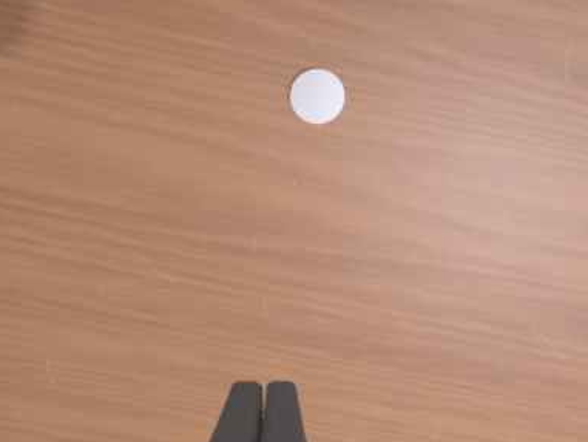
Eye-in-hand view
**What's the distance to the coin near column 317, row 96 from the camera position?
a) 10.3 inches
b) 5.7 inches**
a

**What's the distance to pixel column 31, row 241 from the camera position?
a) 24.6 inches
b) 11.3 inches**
b

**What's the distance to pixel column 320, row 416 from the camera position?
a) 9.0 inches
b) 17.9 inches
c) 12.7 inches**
c

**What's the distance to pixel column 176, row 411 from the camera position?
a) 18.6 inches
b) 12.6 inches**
b

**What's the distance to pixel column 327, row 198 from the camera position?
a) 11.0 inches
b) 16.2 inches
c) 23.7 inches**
a

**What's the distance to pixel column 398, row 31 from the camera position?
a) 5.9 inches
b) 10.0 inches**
b

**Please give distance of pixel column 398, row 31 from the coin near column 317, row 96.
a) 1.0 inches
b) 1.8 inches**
b

